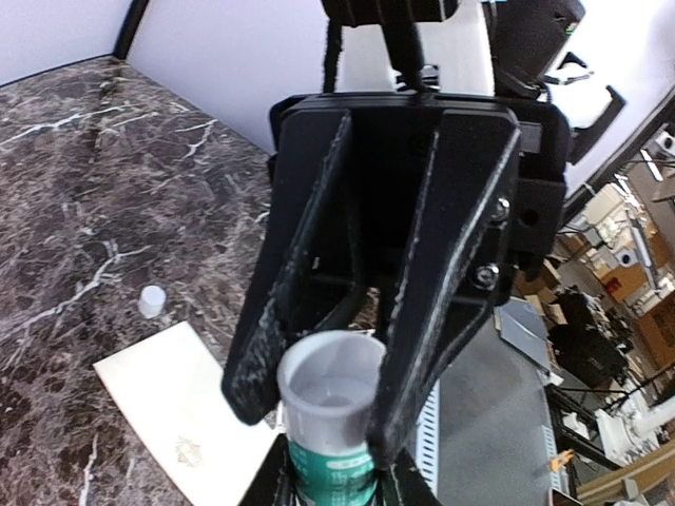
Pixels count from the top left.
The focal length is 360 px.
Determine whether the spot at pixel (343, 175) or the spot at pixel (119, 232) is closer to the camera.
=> The spot at pixel (343, 175)
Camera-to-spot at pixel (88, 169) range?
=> 38.9 cm
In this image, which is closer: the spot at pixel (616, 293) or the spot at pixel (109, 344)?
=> The spot at pixel (109, 344)
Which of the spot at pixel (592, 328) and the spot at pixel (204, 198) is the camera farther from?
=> The spot at pixel (592, 328)
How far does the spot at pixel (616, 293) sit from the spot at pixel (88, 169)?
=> 601.8 cm
